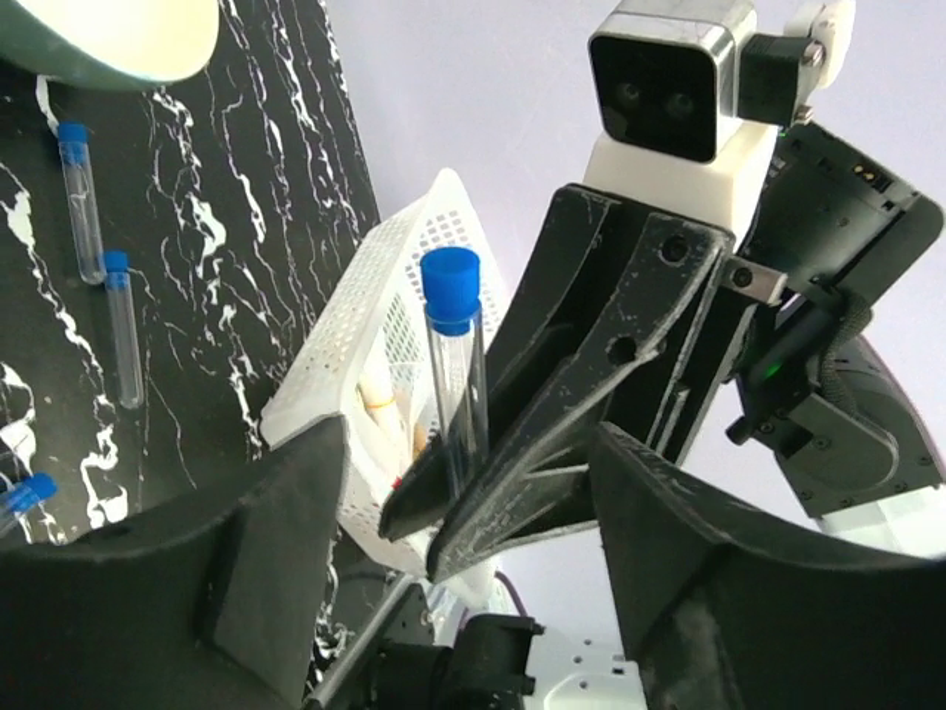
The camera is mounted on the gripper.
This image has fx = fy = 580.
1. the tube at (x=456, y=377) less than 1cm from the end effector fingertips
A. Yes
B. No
B
